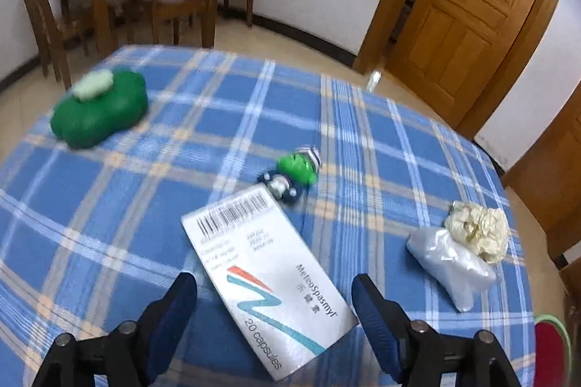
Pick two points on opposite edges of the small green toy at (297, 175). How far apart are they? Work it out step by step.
True size ≈ 2.5 cm
Opposite edges: (280, 158), (308, 186)
Size in pixels = √((308 - 280)² + (186 - 158)²) = 40 px
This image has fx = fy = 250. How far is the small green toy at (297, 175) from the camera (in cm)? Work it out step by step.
Distance = focal length × true size / size in pixels = 250 × 2.5 / 40 = 15.6 cm
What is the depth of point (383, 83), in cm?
155.9
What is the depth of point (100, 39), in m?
0.76
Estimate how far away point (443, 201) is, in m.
0.19
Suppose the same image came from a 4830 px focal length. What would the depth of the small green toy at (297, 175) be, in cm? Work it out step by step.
Distance = focal length × true size / size in pixels = 4830 × 2.5 / 40 = 301.9 cm
